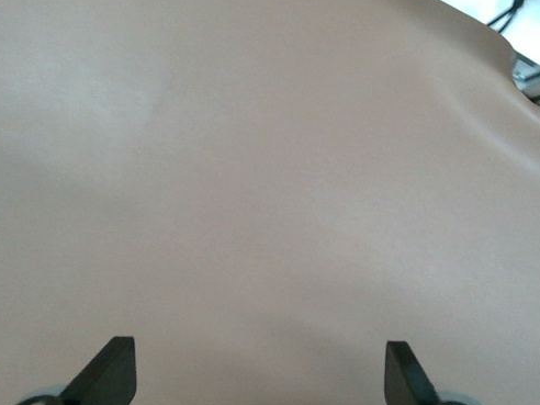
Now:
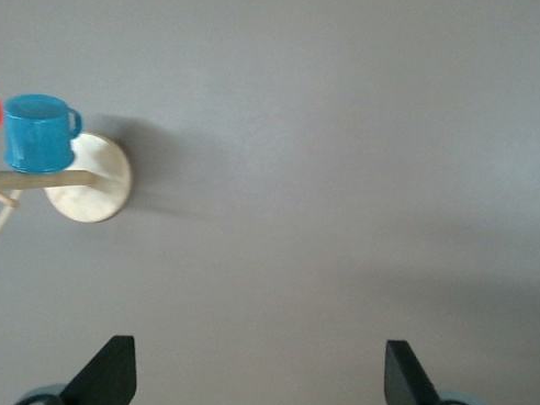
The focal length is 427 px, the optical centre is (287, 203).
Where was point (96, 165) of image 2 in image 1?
out of view
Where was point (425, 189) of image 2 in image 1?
[178, 190]
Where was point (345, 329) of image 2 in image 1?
[30, 321]
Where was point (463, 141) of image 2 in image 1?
[236, 153]
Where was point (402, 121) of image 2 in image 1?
[178, 107]
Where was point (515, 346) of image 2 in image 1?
[217, 393]
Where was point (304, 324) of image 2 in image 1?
out of view
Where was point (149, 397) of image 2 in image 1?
out of view
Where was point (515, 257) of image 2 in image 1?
[248, 296]
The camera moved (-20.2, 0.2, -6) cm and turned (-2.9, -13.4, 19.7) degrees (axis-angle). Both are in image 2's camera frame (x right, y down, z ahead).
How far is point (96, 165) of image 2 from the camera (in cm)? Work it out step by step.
Same point in image 1: out of view, so can't triangulate
Estimated depth ≈ 60.9 cm
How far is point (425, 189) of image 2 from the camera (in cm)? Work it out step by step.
Same point in image 1: (178, 190)
Lens distortion: small
With the camera's turn undone = (178, 190) rotated by (2.9, 13.4, -19.7) degrees = (277, 189)
Parallax in x = 277 - 425 = -148 px
Pixels from centre = 277 - 287 = -10 px
Depth = (focal length · move right - pixels from centre · move ahead) / parallax = (427 · (-20.2) - (-10) · (-6)) / (-148) = (-8625.4 - 60) / (-148) = -8685.4 / (-148) = 58.7 cm
